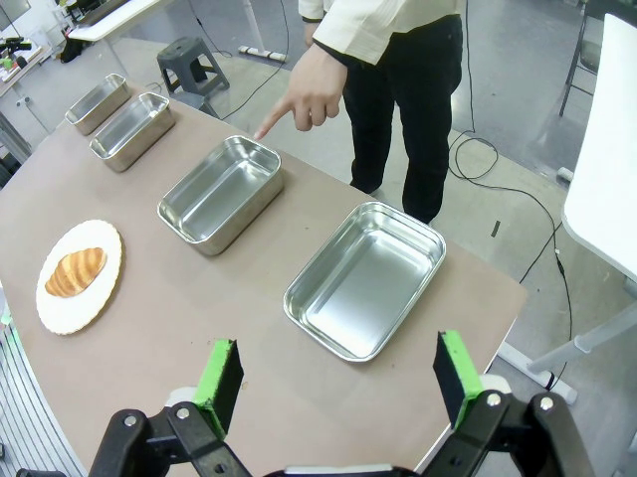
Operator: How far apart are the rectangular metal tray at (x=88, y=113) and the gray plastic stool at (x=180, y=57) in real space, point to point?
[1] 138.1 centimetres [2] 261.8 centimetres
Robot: 1
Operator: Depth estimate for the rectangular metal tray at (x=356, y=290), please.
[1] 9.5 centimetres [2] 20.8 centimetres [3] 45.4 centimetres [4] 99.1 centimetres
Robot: 3
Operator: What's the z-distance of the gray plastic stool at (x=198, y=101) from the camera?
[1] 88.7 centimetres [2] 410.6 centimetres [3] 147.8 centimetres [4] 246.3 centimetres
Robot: 3
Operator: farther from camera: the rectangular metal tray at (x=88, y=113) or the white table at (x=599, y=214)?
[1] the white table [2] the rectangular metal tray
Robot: 2
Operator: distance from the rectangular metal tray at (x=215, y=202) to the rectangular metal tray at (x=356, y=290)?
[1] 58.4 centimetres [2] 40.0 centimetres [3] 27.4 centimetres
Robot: 3
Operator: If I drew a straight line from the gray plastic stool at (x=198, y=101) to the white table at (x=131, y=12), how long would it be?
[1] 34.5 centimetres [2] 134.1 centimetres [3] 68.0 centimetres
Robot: 3
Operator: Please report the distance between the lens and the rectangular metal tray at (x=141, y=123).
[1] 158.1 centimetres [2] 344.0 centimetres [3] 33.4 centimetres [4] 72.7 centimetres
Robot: 4
